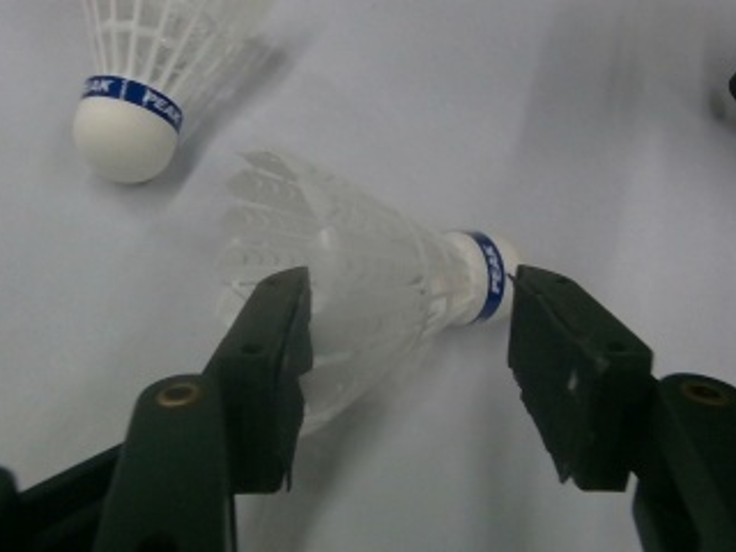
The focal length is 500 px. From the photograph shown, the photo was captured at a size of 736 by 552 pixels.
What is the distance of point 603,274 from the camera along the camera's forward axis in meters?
0.168

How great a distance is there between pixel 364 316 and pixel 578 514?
8.3 cm

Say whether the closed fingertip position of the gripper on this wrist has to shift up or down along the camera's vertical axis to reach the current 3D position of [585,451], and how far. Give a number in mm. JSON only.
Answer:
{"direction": "down", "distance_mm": 19}

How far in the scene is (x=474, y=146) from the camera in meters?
0.183

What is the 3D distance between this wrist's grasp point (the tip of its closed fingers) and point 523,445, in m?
0.056

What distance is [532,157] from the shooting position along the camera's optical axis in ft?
0.611

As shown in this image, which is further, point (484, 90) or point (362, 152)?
point (484, 90)

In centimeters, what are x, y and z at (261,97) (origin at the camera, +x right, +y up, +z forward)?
(-3.7, 6.2, 17.3)

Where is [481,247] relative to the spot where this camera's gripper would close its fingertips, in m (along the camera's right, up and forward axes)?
(0.020, 0.015, 0.012)

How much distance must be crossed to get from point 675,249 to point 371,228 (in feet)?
0.422

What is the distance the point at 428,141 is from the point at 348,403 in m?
0.100

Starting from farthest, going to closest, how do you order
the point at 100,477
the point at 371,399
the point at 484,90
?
the point at 484,90, the point at 371,399, the point at 100,477

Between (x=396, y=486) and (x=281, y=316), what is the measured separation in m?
0.067

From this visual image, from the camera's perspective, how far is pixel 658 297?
0.168 m

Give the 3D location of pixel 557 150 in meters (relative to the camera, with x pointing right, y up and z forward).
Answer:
(0.072, 0.048, 0.190)

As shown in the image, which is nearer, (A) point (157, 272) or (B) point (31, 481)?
(B) point (31, 481)

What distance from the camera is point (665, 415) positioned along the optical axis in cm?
6.5

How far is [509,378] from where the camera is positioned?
145 millimetres

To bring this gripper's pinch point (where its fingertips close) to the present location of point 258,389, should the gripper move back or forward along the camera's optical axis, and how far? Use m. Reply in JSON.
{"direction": "back", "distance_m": 0.045}

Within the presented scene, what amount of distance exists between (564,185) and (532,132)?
0.025m

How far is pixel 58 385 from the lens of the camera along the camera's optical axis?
119 mm

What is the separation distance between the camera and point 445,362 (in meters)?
0.144

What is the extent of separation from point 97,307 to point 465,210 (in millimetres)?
115

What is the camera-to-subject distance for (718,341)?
0.542 feet

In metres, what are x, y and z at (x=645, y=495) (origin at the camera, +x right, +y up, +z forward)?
(0.039, -0.031, 0.071)

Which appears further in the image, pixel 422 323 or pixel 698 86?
pixel 698 86

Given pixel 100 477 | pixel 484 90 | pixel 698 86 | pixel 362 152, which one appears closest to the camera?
pixel 100 477
